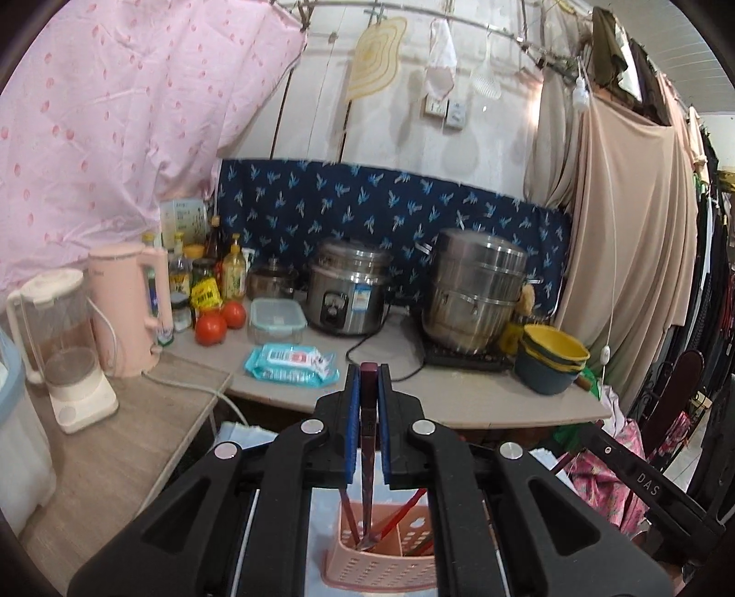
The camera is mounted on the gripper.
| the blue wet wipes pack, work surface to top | 2.9 cm |
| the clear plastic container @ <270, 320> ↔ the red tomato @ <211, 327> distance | 15.8 cm |
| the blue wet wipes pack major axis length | 20.4 cm |
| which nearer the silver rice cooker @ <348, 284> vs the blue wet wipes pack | the blue wet wipes pack |
